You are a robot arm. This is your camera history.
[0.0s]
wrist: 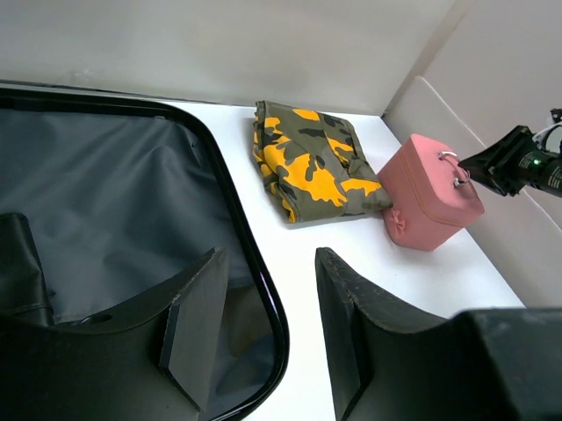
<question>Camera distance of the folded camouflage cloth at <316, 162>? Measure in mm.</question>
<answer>The depth is 666 mm.</answer>
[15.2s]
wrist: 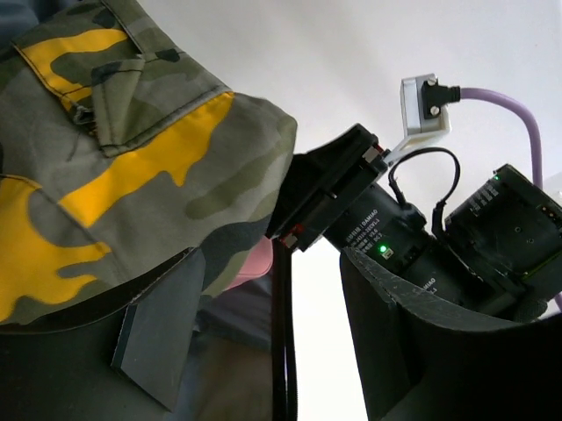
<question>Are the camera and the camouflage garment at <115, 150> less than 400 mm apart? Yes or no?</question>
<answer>yes</answer>
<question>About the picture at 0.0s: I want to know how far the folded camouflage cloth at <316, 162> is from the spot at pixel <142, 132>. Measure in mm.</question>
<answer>I get 325 mm.</answer>
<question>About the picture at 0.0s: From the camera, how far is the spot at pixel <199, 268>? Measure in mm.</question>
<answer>Its depth is about 114 mm.</answer>
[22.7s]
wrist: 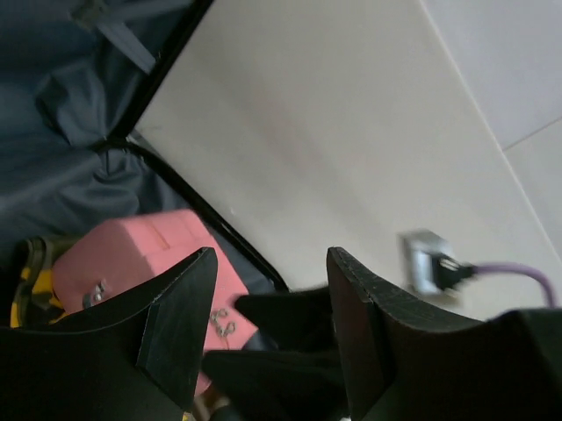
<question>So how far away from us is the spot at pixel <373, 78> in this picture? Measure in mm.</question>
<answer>626 mm, roughly.</answer>
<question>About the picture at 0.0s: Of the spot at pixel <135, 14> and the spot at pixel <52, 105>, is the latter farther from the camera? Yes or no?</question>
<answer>no</answer>
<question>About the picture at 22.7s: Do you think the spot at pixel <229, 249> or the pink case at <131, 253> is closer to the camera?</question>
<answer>The closer one is the pink case at <131, 253>.</answer>
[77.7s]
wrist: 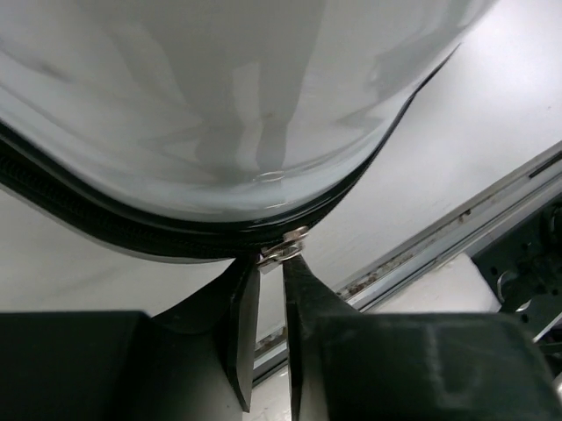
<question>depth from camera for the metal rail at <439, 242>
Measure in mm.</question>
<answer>268 mm.</answer>
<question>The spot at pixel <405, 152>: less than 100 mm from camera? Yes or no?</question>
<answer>no</answer>
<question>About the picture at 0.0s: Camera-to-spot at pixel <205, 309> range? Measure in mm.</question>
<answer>Roughly 107 mm from the viewpoint.</answer>
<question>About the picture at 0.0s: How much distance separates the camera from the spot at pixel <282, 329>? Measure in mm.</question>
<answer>359 mm from the camera.</answer>
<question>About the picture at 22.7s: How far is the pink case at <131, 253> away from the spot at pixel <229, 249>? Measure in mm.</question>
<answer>approx 280 mm</answer>
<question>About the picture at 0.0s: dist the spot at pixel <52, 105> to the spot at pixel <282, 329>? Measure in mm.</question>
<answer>About 386 mm.</answer>
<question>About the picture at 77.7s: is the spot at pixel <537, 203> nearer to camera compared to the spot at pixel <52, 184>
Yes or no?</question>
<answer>no</answer>
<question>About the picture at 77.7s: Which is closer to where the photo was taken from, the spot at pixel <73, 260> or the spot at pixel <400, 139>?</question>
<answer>That would be the spot at pixel <73, 260>.</answer>
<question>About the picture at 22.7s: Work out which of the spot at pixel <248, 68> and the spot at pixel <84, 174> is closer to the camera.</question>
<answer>It looks like the spot at pixel <84, 174> is nearer.</answer>
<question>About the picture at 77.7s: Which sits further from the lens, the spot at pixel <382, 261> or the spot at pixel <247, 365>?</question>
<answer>I think the spot at pixel <382, 261>.</answer>
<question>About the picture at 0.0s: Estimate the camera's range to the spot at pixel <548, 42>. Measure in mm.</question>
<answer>It's 696 mm away.</answer>
